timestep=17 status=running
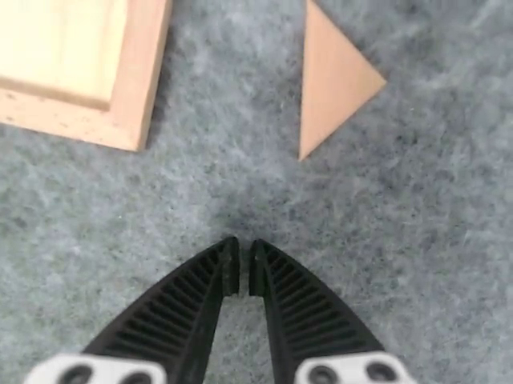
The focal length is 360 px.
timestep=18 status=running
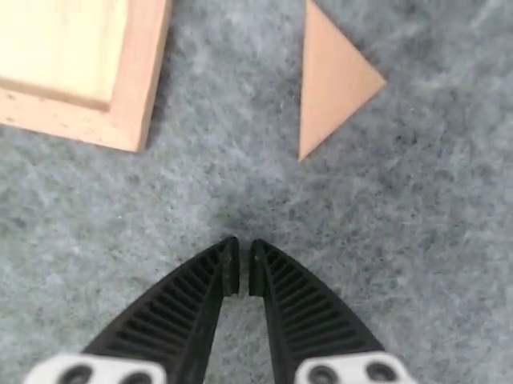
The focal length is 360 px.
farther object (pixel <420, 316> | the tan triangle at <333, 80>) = pixel <420, 316>
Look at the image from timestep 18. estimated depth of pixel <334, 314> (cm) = 9.1
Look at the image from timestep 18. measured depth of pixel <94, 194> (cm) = 11.5
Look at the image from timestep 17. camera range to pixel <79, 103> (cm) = 10.9
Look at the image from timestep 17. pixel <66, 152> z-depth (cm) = 11.3
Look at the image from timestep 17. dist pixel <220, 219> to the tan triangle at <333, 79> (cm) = 5.7
